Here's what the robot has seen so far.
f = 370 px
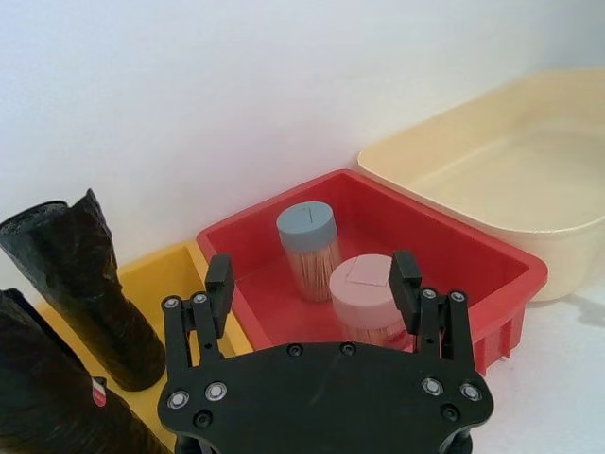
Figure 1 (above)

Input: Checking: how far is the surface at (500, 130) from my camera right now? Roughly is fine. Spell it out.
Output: Fifty centimetres.
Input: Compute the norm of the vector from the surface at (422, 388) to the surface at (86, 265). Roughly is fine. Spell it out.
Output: Twenty-three centimetres.
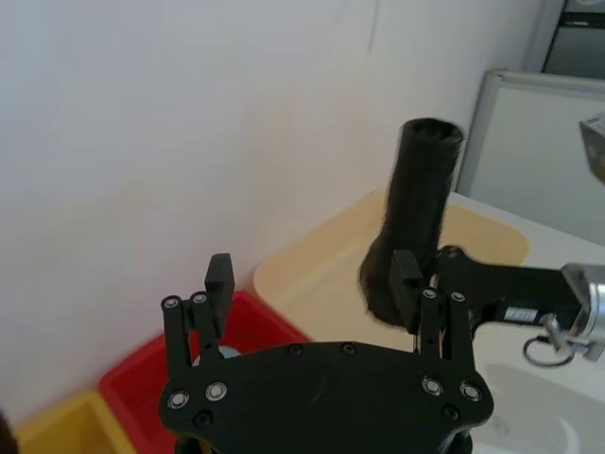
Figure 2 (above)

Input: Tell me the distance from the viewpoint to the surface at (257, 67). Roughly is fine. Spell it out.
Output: Thirty-seven centimetres.
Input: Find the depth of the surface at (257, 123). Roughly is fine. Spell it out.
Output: Forty centimetres.
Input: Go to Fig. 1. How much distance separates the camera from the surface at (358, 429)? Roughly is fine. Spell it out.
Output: Nine centimetres.
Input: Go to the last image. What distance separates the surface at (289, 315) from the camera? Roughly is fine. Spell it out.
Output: Fifty-six centimetres.
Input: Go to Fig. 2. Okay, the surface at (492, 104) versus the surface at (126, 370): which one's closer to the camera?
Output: The surface at (126, 370).
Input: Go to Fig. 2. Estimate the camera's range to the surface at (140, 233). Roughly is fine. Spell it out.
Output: Thirty-four centimetres.
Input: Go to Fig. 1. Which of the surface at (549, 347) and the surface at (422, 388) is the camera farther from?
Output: The surface at (549, 347).
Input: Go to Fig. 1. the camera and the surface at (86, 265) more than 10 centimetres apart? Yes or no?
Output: Yes.
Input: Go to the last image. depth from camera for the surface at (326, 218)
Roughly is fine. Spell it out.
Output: Fifty-seven centimetres.
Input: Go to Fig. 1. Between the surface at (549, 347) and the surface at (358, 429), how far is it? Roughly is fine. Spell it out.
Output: Twenty-three centimetres.
